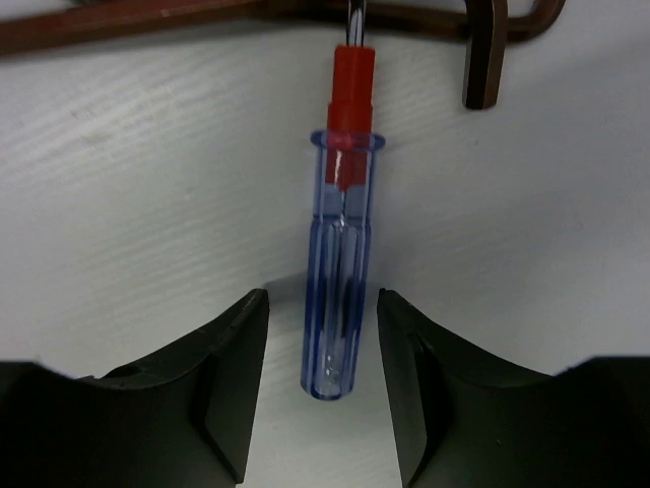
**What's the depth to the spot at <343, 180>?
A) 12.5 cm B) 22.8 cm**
A

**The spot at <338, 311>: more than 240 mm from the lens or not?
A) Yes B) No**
B

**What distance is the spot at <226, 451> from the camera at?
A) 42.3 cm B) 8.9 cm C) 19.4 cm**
B

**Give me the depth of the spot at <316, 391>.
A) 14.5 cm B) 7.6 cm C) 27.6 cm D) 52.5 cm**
A

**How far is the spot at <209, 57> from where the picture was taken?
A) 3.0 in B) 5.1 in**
B

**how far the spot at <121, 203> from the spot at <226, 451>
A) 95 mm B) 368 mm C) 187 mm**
A

